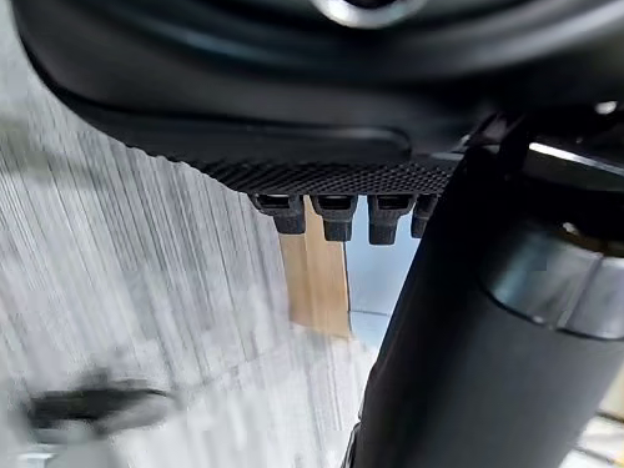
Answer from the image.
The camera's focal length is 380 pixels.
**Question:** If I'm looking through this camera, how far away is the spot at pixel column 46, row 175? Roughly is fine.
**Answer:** approximately 0.53 m

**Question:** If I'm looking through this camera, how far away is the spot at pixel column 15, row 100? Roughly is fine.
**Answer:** approximately 0.51 m

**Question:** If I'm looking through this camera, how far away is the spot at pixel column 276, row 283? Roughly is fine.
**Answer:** approximately 0.78 m

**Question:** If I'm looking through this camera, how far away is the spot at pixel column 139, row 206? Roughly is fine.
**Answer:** approximately 0.60 m

